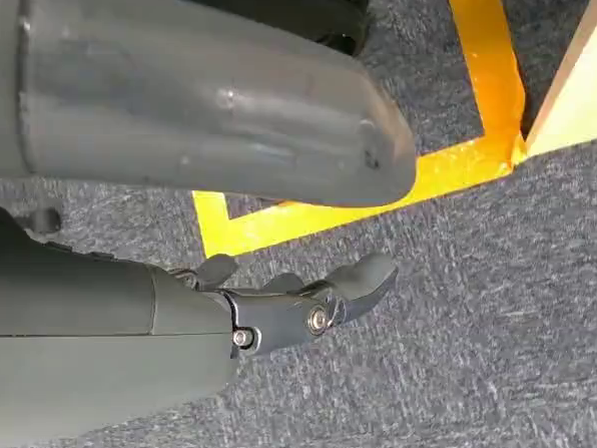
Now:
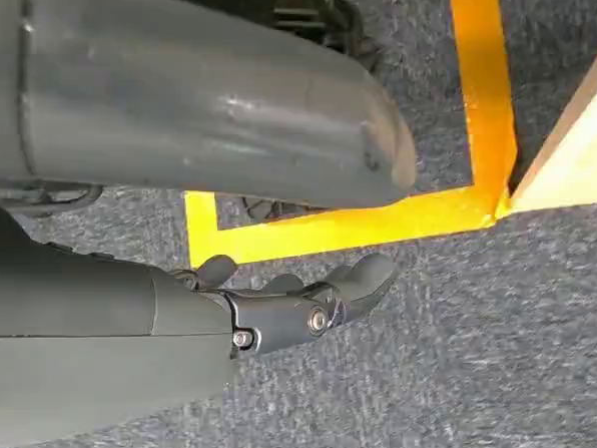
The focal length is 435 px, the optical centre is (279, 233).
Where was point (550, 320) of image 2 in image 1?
[583, 260]
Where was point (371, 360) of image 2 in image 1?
[402, 327]
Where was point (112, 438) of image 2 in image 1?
[149, 444]
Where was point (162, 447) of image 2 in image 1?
[200, 446]
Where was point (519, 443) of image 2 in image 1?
[567, 391]
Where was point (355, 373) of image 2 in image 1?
[387, 343]
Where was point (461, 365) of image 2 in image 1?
[496, 319]
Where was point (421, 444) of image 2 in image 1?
[465, 406]
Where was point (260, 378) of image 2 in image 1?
[292, 362]
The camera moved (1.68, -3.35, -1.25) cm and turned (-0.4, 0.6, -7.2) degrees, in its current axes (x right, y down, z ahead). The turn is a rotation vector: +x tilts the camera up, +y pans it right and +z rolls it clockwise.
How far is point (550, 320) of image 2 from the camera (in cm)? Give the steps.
In image 1: (583, 260)
Lens distortion: small
With the camera's turn undone = (583, 260) rotated by (0.4, -0.6, 7.2) degrees = (571, 294)
Disparity in y = 294 - 320 = -26 px
Pixels from centre = 294 - 233 = 61 px
Depth = (focal length · move down - pixels from centre · move ahead) / disparity = (435 · (-3.35) - 61 · (-1.25)) / (-26) = (-1457.25 - (-76.25)) / (-26) = -1381 / (-26) = 53.1 cm
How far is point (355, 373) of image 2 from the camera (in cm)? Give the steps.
In image 1: (387, 343)
Lens distortion: small
With the camera's turn undone = (387, 343) rotated by (0.4, -0.6, 7.2) degrees = (368, 352)
Disparity in y = 352 - 373 = -21 px
Pixels from centre = 352 - 233 = 119 px
Depth = (focal length · move down - pixels from centre · move ahead) / disparity = (435 · (-3.35) - 119 · (-1.25)) / (-21) = (-1457.25 - (-148.75)) / (-21) = -1308.5 / (-21) = 62.3 cm
